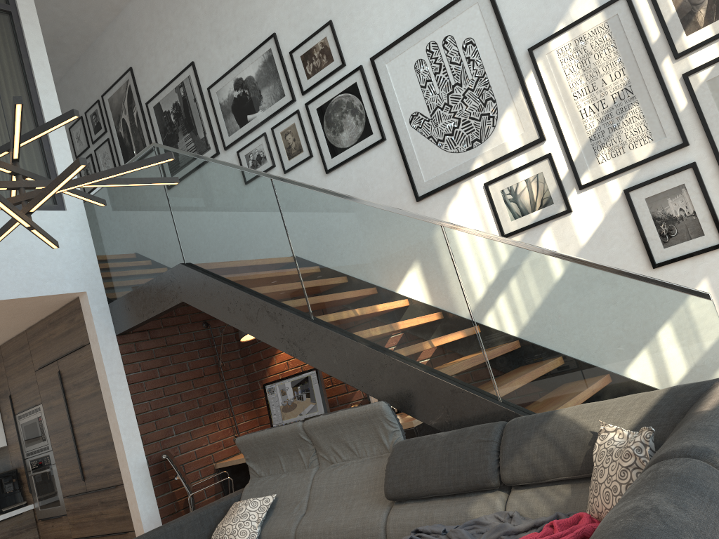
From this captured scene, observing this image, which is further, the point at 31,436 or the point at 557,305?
the point at 31,436

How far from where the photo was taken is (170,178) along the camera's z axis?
257 centimetres

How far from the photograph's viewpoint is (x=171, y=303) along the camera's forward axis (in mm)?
4601

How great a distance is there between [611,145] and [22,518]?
5.93 m

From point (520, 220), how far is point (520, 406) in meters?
1.54

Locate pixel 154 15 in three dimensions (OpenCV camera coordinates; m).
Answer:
(-2.12, -2.62, 6.44)

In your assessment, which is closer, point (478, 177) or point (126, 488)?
point (478, 177)

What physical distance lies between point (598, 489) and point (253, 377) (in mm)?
4155

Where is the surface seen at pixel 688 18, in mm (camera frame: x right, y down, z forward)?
(1836, -1401, 3475)

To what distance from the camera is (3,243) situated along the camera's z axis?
4655 millimetres

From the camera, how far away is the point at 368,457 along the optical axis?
3.40 m

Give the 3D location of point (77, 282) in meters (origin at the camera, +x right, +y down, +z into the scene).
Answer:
(-2.26, 0.10, 4.99)

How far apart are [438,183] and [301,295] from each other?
1.38m

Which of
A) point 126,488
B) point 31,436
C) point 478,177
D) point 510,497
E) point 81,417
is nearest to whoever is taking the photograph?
point 510,497

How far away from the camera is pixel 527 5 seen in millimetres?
4038

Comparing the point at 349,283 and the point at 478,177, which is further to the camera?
the point at 478,177

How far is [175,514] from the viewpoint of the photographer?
16.4 ft

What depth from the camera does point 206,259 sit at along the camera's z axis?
439 centimetres

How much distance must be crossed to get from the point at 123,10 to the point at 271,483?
5463 millimetres

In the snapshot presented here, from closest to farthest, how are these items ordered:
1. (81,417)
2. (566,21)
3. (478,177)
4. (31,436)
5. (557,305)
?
(557,305) → (566,21) → (478,177) → (81,417) → (31,436)

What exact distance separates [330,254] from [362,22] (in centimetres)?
218

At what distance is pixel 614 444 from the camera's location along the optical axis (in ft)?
7.31

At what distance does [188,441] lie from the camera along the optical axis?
5.29m
